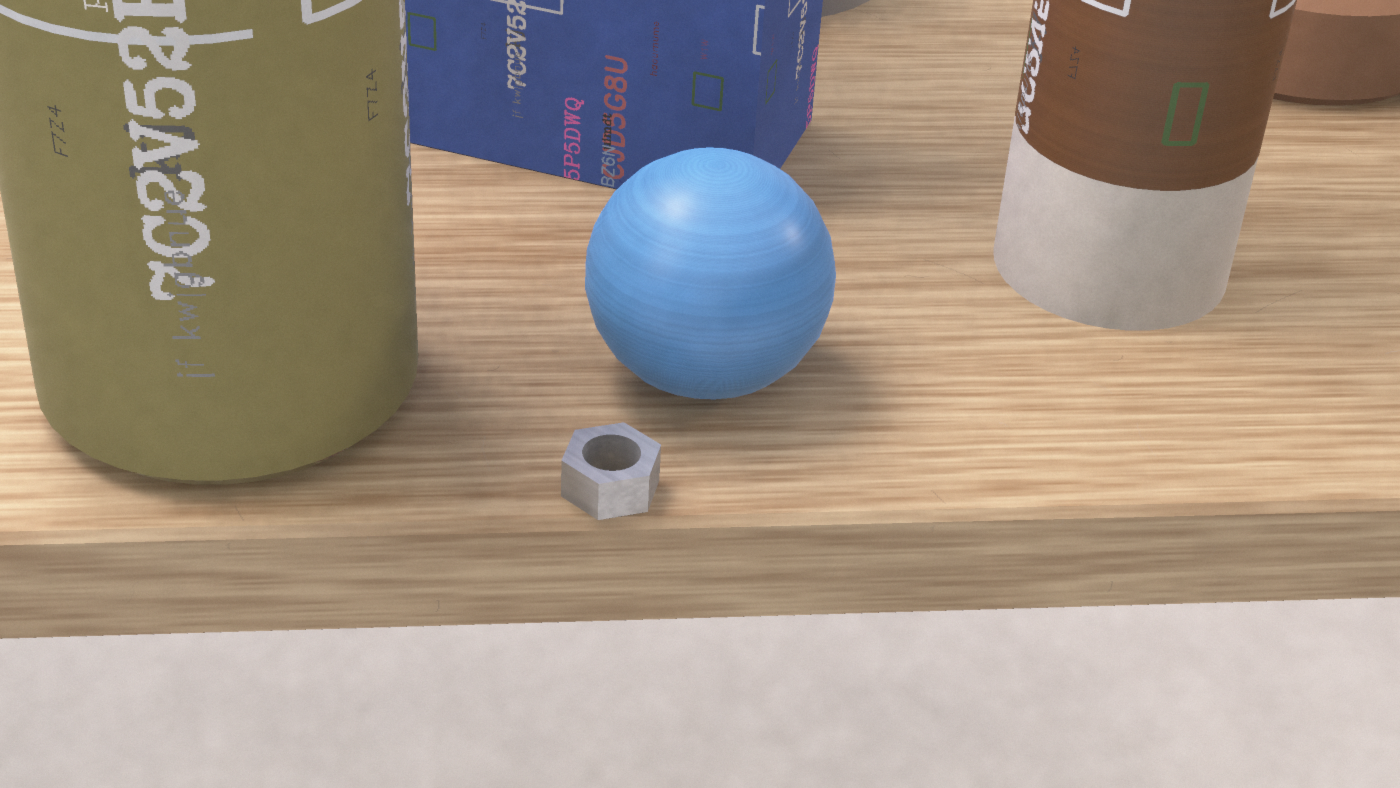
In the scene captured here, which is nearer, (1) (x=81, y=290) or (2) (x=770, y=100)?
(1) (x=81, y=290)

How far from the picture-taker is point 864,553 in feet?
1.46

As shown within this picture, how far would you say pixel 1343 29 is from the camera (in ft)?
1.92

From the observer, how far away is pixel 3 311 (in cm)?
48.3

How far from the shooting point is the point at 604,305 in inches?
17.53

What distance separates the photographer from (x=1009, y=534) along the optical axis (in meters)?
0.45

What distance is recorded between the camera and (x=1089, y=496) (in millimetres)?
447

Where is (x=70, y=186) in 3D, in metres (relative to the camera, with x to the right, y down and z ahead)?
(-0.121, -0.040, 0.388)

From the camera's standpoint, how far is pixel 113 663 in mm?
1631

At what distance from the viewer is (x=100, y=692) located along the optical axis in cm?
160.4

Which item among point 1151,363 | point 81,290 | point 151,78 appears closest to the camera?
point 151,78

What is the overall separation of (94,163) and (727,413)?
15.3cm

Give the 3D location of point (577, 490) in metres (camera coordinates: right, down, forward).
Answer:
(-0.026, 0.021, 0.432)

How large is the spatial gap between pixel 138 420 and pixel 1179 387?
0.783 feet

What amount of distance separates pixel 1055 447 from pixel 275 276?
0.18 m

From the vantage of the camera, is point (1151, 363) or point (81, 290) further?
point (1151, 363)

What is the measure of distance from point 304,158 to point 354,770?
1222mm
